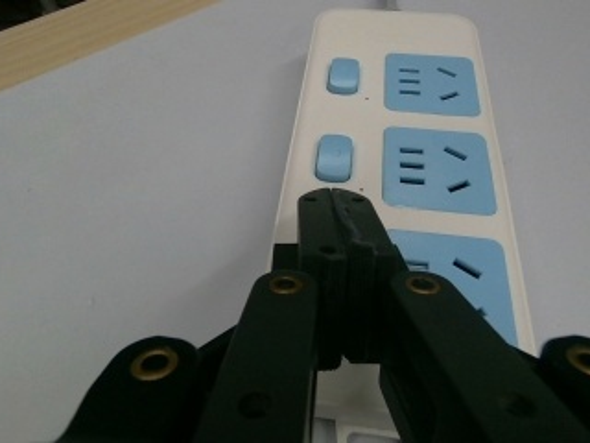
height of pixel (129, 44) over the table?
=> It's 0 millimeters up.
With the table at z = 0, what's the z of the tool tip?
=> The tips are 31 millimeters up.
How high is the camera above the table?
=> The camera is at 129 millimeters.
